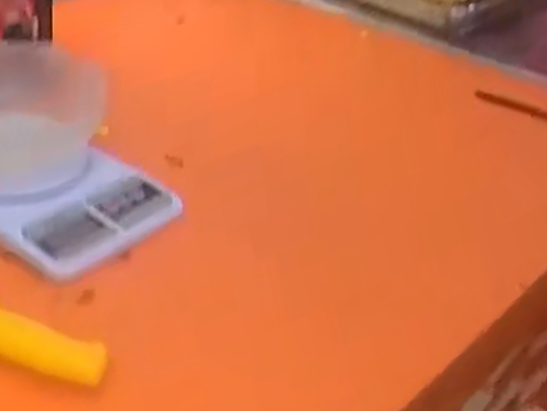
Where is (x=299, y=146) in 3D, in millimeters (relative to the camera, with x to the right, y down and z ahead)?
(22, -52, 815)

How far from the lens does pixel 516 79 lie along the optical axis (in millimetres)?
1075

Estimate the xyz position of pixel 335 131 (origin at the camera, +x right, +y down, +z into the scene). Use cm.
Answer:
(5.4, -6.5, 80.6)

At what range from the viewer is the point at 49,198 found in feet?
2.254

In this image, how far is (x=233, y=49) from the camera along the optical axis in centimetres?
100.0

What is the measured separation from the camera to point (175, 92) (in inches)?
35.65

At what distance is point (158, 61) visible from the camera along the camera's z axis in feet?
3.113

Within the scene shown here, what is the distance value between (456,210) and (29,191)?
32.1 cm

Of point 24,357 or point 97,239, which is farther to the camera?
point 97,239

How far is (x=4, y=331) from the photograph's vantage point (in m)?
0.562

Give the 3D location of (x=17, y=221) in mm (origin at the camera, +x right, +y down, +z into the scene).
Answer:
(-187, 12, 658)

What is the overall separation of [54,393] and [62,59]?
371 mm

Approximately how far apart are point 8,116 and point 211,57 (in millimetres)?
287

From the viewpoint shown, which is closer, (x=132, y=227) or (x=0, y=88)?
(x=132, y=227)

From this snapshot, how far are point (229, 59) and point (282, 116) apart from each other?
5.51 inches

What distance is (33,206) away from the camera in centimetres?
67.6

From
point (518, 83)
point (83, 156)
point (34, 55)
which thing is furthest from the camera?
point (518, 83)

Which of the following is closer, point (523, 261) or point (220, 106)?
point (523, 261)

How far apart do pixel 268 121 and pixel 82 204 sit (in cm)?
22.4

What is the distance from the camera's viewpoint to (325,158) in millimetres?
793

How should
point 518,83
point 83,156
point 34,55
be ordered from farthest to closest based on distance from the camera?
point 518,83, point 34,55, point 83,156

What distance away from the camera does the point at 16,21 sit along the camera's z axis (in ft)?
2.705

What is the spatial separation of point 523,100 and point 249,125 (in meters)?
0.350
